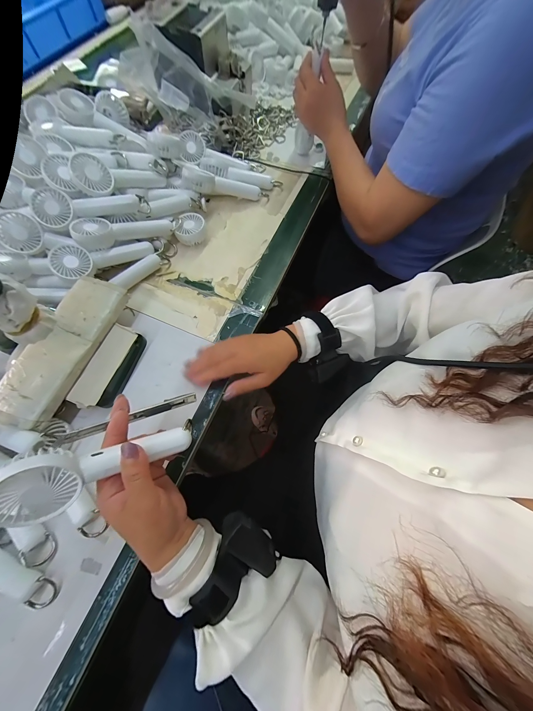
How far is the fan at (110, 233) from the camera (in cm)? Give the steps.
Edges: (69, 234), (172, 234)
Physical span across the line of sight ≈ 17.0 cm
Span in the image = 172 - 69 = 103 px
Focal length ≈ 240 px
Depth = focal length · physical span / span in the image = 240 · 17.0 / 103 = 39.6 cm
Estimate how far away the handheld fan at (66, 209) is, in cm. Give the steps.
Edges: (30, 198), (138, 208)
Physical span across the line of sight ≈ 16.9 cm
Span in the image = √((138 - 30)² + (208 - 198)²) = 108 px
Depth = focal length · physical span / span in the image = 240 · 16.9 / 108 = 37.6 cm
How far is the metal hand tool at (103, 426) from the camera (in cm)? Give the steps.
Edges: (51, 444), (196, 395)
Physical span across the line of sight ≈ 16.3 cm
Span in the image = √((196 - 51)² + (444 - 395)²) = 153 px
Depth = focal length · physical span / span in the image = 240 · 16.3 / 153 = 25.6 cm
